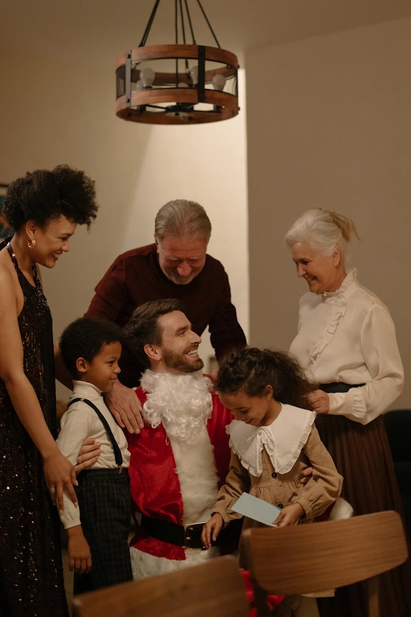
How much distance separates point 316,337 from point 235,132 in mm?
4339

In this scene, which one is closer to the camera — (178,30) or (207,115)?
(207,115)

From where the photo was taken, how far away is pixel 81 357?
2.52 metres

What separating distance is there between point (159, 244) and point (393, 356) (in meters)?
1.04

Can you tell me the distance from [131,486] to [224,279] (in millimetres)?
1154

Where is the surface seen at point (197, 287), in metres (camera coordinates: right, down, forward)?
(-0.03, -0.09, 3.29)

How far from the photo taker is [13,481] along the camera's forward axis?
224 cm

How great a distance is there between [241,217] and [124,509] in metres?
4.72

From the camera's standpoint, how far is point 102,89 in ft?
20.5

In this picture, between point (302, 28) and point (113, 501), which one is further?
point (302, 28)

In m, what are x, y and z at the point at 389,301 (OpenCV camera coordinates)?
(1.20, -0.04, 4.90)

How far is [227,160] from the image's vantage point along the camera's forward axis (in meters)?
6.93

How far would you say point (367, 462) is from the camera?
2.90m

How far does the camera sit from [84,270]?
19.9ft

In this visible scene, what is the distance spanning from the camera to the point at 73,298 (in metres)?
5.97

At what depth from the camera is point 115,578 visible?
2.41m

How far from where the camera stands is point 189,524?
2582mm

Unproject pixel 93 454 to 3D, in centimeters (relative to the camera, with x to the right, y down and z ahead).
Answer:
(-36, 47, 239)

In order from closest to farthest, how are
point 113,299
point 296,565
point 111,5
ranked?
point 296,565, point 113,299, point 111,5

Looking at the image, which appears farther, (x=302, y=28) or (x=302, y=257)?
(x=302, y=28)

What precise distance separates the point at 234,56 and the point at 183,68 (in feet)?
8.24

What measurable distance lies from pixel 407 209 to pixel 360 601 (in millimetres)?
2720

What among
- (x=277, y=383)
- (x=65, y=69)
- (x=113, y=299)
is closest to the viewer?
(x=277, y=383)
